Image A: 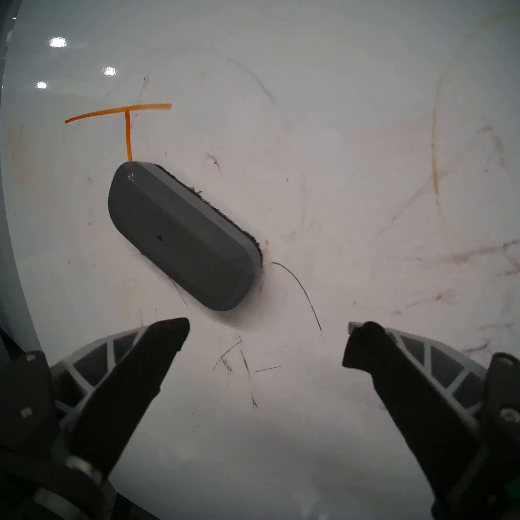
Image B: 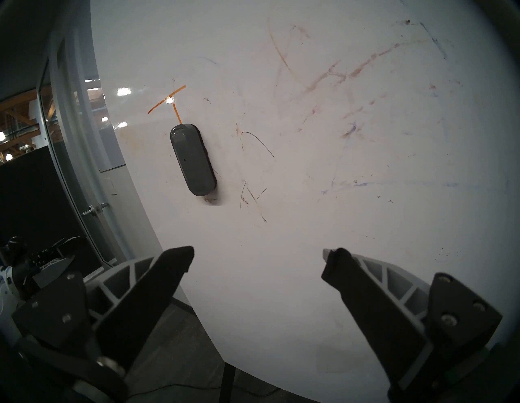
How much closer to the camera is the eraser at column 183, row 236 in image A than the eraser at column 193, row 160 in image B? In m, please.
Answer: 0.160 meters
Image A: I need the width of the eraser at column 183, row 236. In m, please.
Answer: approximately 0.058 meters
